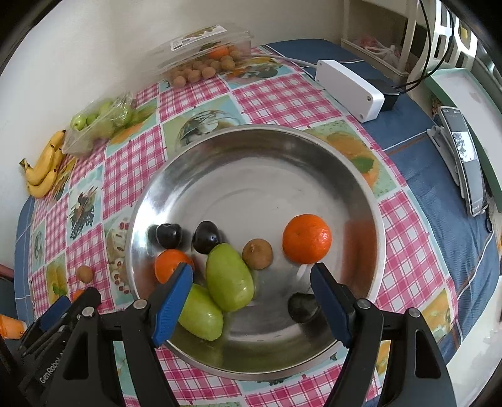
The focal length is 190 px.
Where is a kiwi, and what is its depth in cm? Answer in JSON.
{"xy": [257, 254], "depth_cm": 15.2}
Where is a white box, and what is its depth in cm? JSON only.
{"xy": [348, 89], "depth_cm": 19.5}
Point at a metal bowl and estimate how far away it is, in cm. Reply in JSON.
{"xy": [251, 188], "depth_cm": 19.7}
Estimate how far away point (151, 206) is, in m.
0.182
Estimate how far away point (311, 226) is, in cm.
14.0
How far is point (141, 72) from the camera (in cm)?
29.7
